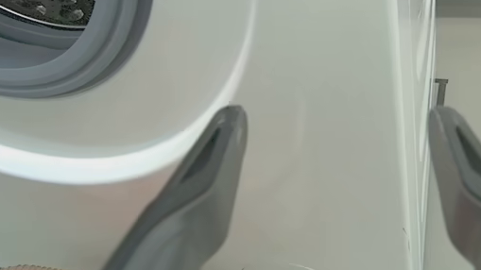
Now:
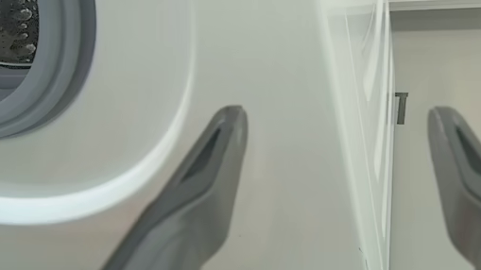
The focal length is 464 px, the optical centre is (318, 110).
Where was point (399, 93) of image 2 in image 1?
[439, 80]
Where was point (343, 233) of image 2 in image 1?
[387, 212]
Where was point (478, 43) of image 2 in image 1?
out of view
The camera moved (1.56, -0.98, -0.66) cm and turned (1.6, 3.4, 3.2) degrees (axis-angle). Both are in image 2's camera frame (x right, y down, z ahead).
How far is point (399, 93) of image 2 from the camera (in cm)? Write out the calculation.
Match in image 1: (439, 80)
Lens distortion: small
Without the rotation = (439, 80) rotated by (-1.6, -3.4, -3.2) degrees = (408, 87)
Parallax in x = 408 - 399 = 9 px, too small to triangulate
Depth by eye: about 79.7 cm
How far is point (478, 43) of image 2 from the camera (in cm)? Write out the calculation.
Match in image 1: out of view, so can't triangulate
Depth by eye: about 88.3 cm
